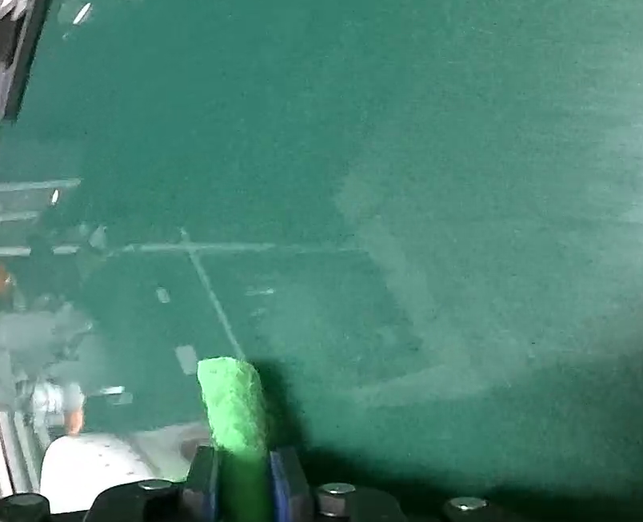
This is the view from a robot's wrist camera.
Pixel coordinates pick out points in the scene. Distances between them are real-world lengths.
The distance separating point [137, 196] and point [277, 60] is roughly 0.105 m.
The distance separating point [377, 192] and point [227, 171] is roughly 0.068 m.
The distance separating point [328, 147] and point [437, 297] is roughly 0.053 m.
As far as I can tell, point [328, 147] is 0.164 m from the camera.
The distance from the camera to point [227, 171] is 0.200 m.
